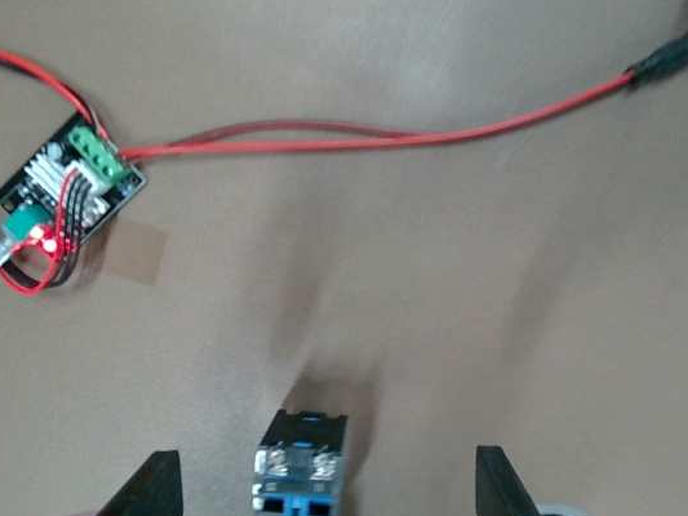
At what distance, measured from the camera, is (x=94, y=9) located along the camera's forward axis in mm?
192

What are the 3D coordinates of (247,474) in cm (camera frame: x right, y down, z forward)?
(-4.0, 9.1, 20.8)

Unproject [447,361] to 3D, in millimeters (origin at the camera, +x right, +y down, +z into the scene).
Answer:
(41, 42, 197)

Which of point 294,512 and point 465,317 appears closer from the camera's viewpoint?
point 294,512

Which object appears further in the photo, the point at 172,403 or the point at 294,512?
the point at 172,403

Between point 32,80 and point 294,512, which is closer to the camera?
point 294,512

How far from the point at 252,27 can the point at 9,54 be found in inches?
3.61

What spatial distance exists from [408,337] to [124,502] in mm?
114

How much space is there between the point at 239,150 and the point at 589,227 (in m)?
0.137

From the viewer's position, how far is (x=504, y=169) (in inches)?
7.41

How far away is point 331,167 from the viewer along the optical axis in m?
0.192

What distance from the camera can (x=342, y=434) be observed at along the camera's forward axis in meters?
0.187

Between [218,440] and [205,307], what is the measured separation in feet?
0.185

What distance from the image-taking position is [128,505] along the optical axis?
0.118m

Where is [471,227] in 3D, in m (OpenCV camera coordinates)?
(0.049, -0.012, 0.191)

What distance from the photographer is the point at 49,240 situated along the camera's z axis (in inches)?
7.60

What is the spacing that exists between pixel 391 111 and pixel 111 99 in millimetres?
107

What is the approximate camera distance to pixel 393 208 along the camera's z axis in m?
0.192

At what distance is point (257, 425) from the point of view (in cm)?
20.5

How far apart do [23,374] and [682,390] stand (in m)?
0.268

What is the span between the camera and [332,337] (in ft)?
0.654
